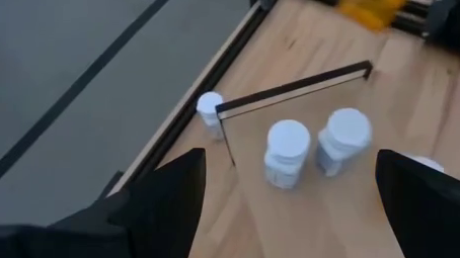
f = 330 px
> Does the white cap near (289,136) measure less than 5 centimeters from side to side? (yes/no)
yes
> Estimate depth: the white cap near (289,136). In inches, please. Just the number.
12.0
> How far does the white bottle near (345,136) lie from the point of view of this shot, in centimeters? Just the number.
29.5
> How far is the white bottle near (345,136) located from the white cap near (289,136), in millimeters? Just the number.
51
